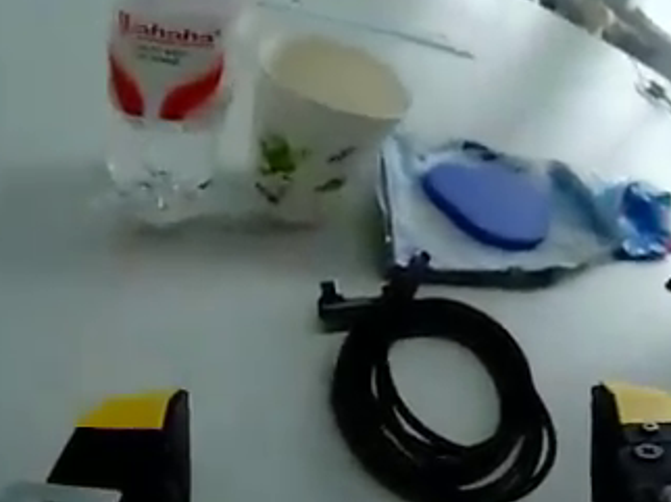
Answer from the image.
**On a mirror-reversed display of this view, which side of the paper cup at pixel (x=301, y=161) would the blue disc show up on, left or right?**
Left

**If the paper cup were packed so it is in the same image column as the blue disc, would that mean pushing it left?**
No

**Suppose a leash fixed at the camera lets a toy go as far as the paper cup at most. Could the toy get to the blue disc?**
No

